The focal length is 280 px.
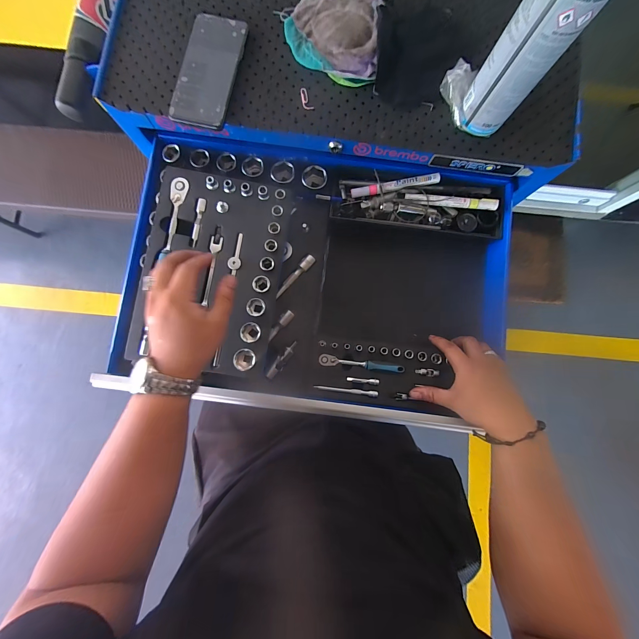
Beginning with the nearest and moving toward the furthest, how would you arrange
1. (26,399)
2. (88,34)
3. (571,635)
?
(571,635)
(88,34)
(26,399)

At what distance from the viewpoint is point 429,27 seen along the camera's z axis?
39.2cm

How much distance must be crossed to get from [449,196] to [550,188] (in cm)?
157.4

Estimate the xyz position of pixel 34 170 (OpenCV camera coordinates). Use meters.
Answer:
(-1.059, -0.552, 1.024)

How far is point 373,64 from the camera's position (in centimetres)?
37.8

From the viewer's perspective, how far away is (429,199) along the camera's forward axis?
1.464 feet

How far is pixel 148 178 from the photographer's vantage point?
437 millimetres

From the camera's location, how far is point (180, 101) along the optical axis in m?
0.377

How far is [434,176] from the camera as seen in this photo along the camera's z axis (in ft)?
1.450

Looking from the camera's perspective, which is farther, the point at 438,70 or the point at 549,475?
the point at 438,70

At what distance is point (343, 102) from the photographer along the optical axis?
38.6cm

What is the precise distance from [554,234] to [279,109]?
155.4cm

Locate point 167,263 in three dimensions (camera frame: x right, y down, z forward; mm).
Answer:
(-170, -63, 310)

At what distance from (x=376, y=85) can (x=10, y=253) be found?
1858 millimetres

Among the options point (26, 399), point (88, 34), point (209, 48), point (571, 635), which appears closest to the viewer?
point (571, 635)

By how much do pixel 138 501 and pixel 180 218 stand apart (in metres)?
0.360

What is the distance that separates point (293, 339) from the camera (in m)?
0.433

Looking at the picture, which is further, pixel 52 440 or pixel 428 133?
pixel 52 440

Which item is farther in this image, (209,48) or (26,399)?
(26,399)

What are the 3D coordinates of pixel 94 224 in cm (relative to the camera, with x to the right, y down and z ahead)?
(-119.7, -50.5, 147.0)

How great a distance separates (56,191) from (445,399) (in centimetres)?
151.9

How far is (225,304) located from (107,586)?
0.944ft

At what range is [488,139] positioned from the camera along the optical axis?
0.391 metres
